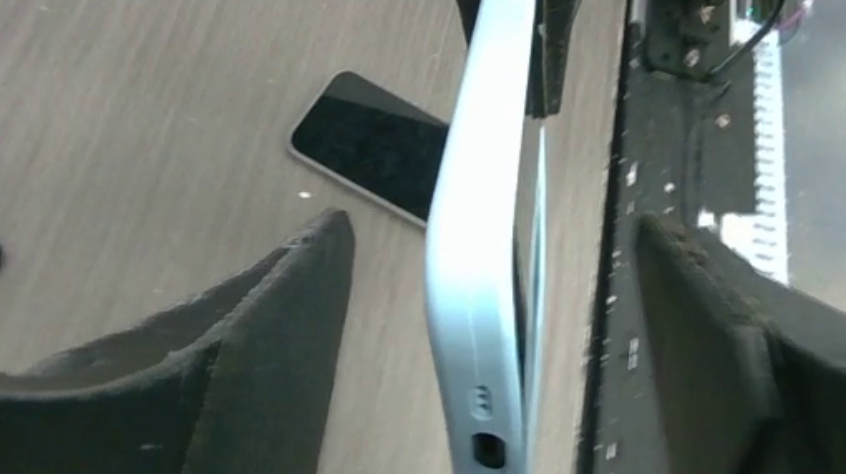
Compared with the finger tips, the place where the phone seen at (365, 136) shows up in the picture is higher.
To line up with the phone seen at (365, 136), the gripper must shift left.
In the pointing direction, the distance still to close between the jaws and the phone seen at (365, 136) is 8.5 in.
